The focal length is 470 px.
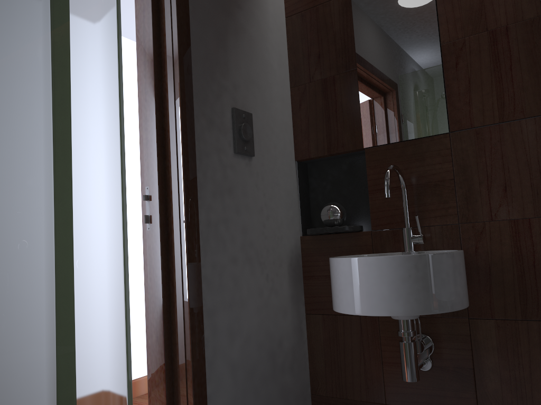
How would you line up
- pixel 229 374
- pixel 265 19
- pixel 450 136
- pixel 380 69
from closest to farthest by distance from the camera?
pixel 229 374, pixel 450 136, pixel 380 69, pixel 265 19

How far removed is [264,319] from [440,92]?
40.0 inches

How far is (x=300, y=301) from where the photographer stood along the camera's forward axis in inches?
74.5

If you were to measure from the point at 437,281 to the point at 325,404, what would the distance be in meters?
0.83

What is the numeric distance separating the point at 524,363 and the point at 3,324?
160 cm

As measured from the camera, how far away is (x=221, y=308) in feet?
4.89

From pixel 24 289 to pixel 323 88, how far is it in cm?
178

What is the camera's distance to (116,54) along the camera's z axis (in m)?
0.31

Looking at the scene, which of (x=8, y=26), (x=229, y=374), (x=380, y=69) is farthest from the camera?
(x=380, y=69)

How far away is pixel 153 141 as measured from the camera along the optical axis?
145 centimetres

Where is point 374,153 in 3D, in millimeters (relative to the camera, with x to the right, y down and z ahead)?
(394, -186, 1778)

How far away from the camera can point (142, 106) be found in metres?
1.49

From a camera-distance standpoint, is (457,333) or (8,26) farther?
(457,333)

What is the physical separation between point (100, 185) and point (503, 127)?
1532 mm

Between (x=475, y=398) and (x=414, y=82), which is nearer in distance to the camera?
(x=475, y=398)

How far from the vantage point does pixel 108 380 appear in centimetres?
28

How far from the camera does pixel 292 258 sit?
1.88 metres

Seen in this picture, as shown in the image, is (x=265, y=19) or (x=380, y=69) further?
(x=265, y=19)

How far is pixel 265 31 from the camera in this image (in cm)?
190

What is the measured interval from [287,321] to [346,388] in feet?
1.13

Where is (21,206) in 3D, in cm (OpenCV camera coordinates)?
(-13, 0, 25)

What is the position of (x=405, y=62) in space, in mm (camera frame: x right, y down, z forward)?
(496, -516, 1722)

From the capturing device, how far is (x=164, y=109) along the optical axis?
1.47 metres
